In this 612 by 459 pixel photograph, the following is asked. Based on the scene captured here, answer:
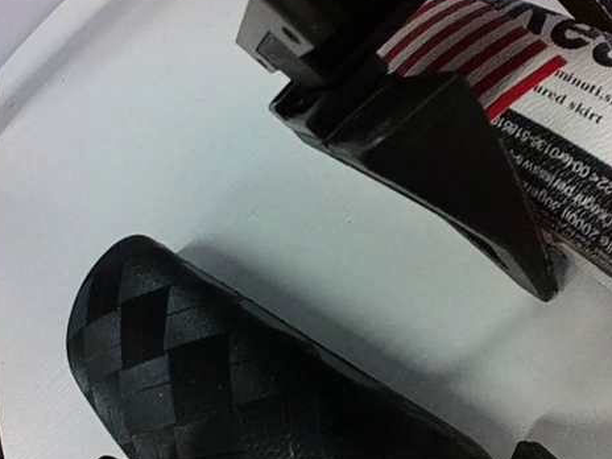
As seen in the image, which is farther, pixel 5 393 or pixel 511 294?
pixel 5 393

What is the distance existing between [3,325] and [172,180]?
0.484ft

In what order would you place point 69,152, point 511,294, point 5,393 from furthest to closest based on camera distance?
point 69,152, point 5,393, point 511,294

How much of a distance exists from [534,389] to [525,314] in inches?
0.85

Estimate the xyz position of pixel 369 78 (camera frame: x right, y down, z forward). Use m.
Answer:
(0.012, -0.028, 0.081)

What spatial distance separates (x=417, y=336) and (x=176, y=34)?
0.810 feet

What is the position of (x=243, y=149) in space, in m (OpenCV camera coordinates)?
(-0.027, -0.035, 0.194)

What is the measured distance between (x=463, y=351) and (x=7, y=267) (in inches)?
10.83

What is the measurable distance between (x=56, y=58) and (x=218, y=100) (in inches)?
10.88

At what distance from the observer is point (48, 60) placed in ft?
1.28

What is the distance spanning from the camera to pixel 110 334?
126mm

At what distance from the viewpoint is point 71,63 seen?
13.60 inches

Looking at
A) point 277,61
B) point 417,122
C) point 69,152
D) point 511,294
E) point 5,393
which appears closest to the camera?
point 417,122

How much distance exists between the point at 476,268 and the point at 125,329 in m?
0.11

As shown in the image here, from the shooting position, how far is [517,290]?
0.12 m

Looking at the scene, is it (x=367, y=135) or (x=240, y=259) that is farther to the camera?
(x=240, y=259)

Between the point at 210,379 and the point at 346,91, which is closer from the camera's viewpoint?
the point at 346,91

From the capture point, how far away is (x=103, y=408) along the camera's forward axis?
0.12 m

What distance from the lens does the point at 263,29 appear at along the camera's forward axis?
0.08m

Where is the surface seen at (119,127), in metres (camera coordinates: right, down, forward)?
(-0.112, -0.062, 0.252)

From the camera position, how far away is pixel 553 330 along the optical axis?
111mm

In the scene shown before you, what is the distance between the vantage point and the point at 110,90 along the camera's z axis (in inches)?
11.13

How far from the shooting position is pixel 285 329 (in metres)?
0.12
